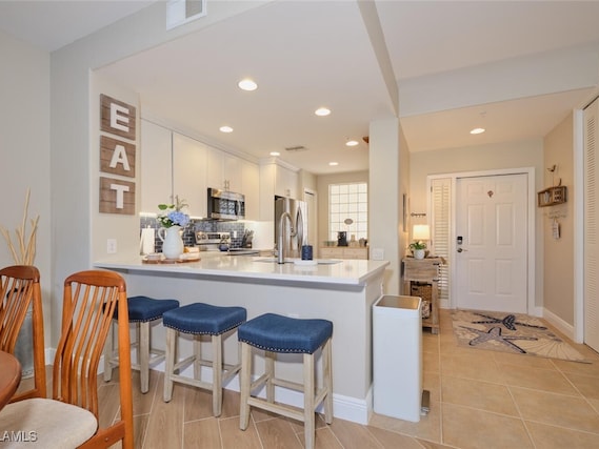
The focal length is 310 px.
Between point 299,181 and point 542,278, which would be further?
point 299,181

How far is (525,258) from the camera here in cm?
433

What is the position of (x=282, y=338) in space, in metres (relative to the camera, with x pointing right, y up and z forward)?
(-0.09, -0.58, 1.61)

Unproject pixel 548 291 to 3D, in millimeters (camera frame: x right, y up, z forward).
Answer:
(3206, -866, 4007)

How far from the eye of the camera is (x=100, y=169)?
8.11 ft

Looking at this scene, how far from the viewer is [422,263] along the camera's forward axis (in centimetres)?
353

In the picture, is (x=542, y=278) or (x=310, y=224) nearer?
(x=542, y=278)

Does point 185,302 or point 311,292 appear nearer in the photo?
point 311,292

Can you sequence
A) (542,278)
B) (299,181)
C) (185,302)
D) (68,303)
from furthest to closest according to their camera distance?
(299,181)
(542,278)
(185,302)
(68,303)

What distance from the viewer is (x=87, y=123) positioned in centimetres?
243

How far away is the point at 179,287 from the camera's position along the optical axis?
245 cm

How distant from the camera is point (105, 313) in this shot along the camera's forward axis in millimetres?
1196

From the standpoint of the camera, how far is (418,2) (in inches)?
84.7

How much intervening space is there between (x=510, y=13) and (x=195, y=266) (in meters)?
2.91

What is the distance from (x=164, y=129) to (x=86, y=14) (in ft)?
4.09

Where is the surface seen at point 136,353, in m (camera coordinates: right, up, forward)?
(-1.33, -1.06, 2.57)

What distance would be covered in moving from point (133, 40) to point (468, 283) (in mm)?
4919

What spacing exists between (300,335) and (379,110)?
7.85 ft

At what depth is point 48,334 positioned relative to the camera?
8.81 ft

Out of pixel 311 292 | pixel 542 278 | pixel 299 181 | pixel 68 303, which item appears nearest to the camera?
pixel 68 303

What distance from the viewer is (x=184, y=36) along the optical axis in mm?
1991

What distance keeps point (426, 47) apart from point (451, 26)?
11.6 inches

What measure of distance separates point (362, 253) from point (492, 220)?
2004mm
